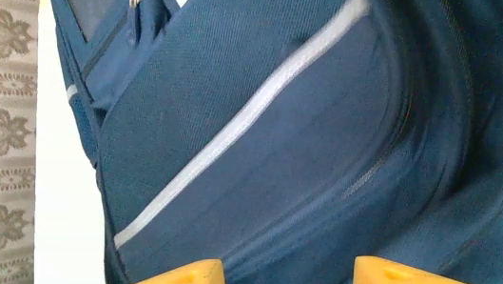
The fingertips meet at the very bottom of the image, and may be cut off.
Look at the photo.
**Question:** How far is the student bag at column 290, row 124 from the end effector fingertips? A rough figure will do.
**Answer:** 10 cm

